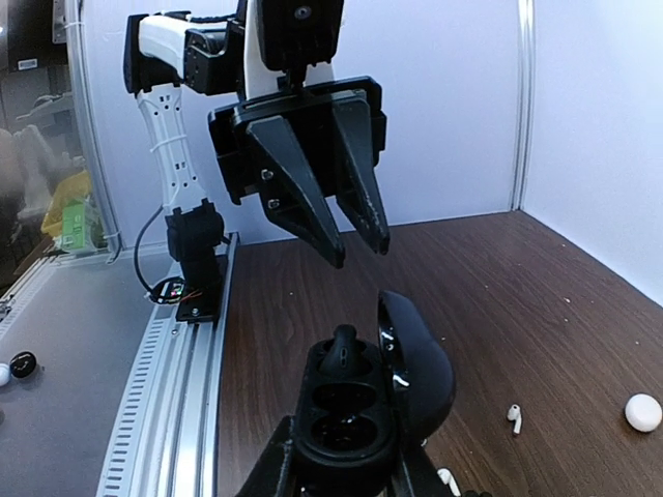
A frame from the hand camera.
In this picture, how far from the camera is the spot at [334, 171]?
8.0 in.

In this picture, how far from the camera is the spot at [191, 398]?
14.2 in.

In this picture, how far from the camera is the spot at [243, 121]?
6.4 in.

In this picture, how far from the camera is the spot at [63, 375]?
14.6 in.

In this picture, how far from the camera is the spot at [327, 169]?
8.0 in.

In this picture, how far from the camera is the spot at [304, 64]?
5.9 in.

